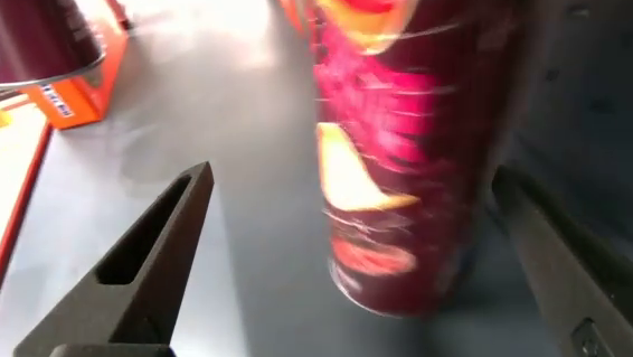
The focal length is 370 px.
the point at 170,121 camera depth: 12.6 in
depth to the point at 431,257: 5.1 in
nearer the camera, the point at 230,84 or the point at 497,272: the point at 497,272
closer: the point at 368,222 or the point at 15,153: the point at 368,222
